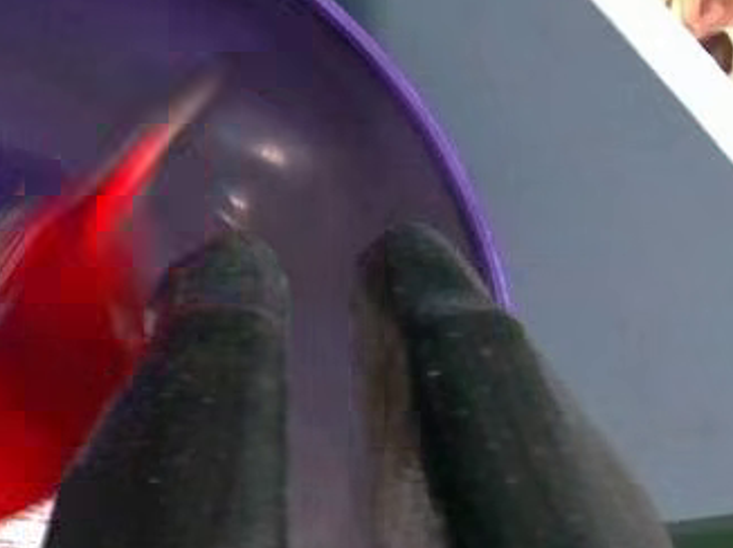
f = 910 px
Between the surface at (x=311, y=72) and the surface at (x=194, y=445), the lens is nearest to the surface at (x=194, y=445).
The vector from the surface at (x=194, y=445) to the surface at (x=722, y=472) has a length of 12.2 inches.
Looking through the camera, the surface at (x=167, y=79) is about 13.1 inches away.
